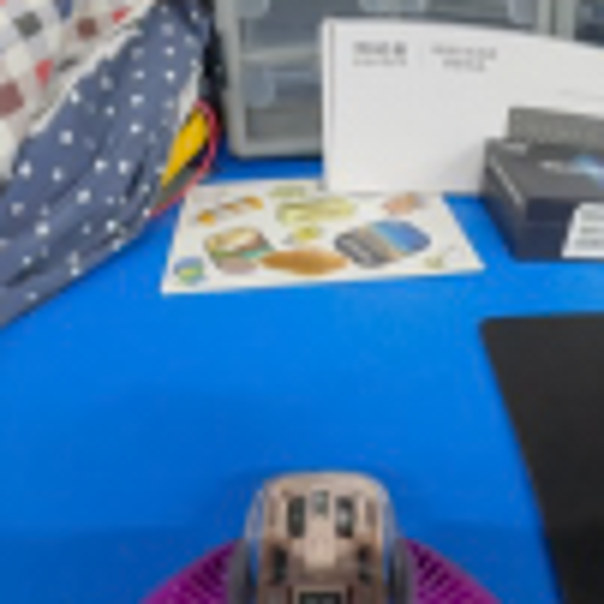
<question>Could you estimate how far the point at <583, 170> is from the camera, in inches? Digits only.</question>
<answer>13.6</answer>
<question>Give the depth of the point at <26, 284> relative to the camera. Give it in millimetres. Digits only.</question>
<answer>316</answer>
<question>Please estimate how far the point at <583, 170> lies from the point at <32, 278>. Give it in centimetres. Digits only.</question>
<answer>40.1</answer>
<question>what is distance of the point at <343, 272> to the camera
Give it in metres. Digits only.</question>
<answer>0.341</answer>
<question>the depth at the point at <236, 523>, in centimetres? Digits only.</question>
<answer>20.8</answer>
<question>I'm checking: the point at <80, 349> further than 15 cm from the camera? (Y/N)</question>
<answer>Y</answer>
